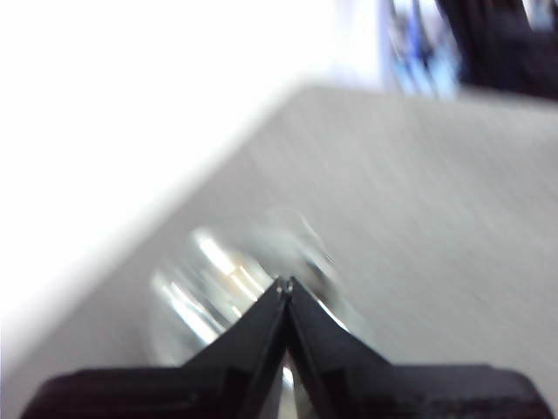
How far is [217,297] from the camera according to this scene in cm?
54.3

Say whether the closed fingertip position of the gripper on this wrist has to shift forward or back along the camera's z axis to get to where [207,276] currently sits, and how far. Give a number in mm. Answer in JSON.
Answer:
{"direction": "forward", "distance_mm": 418}

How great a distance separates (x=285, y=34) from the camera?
42.24 inches

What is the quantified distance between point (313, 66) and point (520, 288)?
868 mm

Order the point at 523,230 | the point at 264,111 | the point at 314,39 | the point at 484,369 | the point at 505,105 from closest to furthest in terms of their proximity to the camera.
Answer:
the point at 484,369, the point at 523,230, the point at 505,105, the point at 264,111, the point at 314,39

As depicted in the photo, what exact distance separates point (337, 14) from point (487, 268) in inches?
36.68

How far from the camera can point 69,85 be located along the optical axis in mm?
676

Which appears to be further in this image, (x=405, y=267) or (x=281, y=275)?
(x=405, y=267)

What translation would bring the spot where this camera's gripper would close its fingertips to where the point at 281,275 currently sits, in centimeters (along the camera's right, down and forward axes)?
(-0.6, 6.8, 44.2)

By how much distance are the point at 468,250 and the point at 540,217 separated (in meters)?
0.136

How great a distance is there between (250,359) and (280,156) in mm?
909

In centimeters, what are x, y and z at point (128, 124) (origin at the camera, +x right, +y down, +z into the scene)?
(-31.0, -16.9, 78.5)

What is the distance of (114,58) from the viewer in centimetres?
72.5

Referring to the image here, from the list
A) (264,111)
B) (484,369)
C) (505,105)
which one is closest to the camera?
(484,369)

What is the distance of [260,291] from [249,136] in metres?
0.694

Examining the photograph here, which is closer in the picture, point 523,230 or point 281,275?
point 281,275

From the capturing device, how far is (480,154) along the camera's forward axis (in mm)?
805

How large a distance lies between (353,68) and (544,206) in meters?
0.861

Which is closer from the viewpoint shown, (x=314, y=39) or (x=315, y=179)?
(x=315, y=179)

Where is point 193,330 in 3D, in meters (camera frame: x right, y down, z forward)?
(-0.117, 0.153, 0.505)

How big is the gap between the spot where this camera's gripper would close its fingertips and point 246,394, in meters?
0.064

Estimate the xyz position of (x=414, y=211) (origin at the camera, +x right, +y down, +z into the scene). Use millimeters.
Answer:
(240, 3, 736)

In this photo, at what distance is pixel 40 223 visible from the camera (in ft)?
2.288

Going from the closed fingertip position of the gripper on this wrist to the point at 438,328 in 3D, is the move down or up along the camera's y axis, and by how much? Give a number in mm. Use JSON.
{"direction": "down", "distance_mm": 141}

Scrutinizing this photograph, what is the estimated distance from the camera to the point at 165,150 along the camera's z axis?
0.869 m

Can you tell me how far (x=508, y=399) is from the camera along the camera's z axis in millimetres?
52

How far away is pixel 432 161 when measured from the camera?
825 mm
